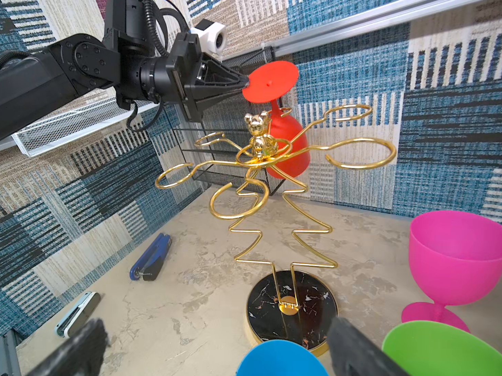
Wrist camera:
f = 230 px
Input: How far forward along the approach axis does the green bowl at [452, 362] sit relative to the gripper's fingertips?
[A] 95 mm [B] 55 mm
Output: B
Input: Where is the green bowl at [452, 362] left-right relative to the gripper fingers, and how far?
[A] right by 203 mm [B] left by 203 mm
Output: A
